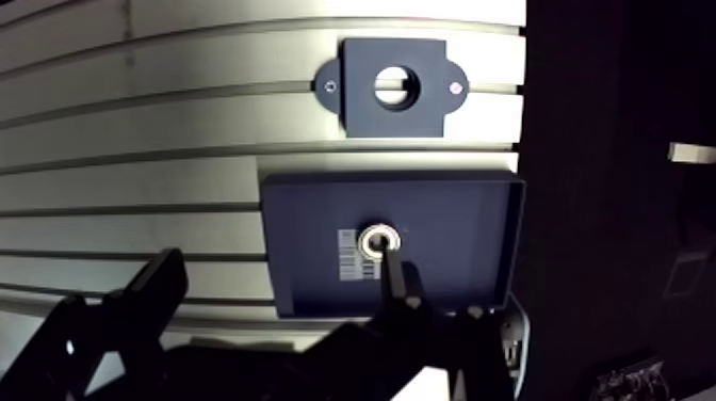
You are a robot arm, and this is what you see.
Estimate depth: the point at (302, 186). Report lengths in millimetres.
307 millimetres
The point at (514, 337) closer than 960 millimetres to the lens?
Yes
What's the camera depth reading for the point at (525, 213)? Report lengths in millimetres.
1390 millimetres
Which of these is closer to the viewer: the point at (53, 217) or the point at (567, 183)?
The point at (53, 217)
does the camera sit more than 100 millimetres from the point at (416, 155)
Yes
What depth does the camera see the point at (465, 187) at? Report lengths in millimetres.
334 millimetres
